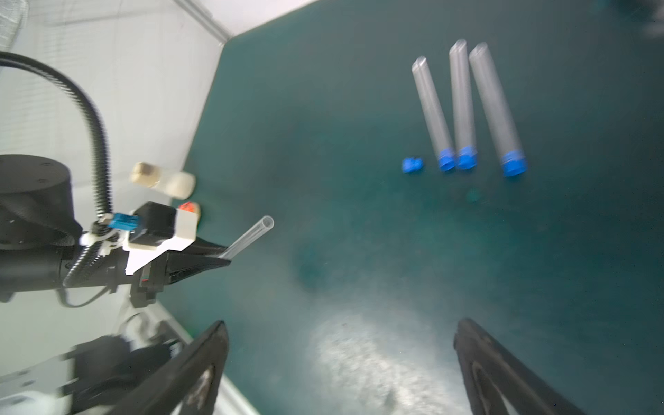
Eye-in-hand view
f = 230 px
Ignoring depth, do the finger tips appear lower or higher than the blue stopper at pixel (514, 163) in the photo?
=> lower
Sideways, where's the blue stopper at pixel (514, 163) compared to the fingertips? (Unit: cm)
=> 17.4 centimeters right
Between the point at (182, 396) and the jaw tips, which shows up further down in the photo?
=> the point at (182, 396)
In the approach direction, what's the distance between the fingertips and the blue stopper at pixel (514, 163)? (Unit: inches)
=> approximately 6.6 inches
